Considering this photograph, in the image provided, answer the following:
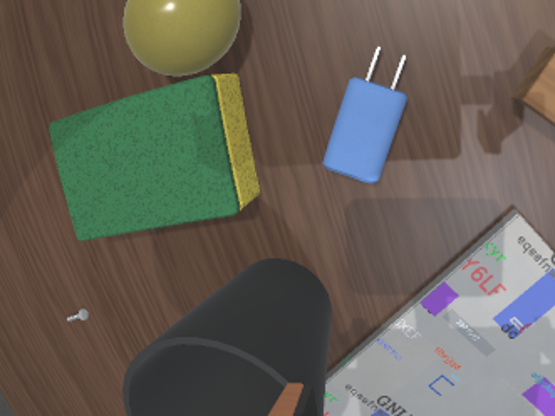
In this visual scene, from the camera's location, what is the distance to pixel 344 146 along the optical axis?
9.33 inches

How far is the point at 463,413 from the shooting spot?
26.8 centimetres

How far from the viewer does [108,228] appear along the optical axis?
0.26 m

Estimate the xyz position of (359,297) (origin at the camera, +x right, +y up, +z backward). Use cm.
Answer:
(4.6, -5.0, -27.6)

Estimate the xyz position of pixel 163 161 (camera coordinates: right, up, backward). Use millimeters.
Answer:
(-57, 23, -243)

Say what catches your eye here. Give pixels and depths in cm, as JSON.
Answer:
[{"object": "plug", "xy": [364, 126], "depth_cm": 23.2}, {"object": "ball", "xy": [181, 17], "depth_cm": 20.5}, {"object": "cup", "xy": [223, 388], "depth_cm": 25.8}, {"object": "sponge", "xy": [156, 158], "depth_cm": 24.4}, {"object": "book", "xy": [475, 361], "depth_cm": 25.6}]

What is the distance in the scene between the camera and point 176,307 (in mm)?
312

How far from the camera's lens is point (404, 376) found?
0.27 meters

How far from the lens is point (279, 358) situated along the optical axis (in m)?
0.18

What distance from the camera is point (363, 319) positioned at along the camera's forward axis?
10.98 inches

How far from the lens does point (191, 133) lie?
235 millimetres
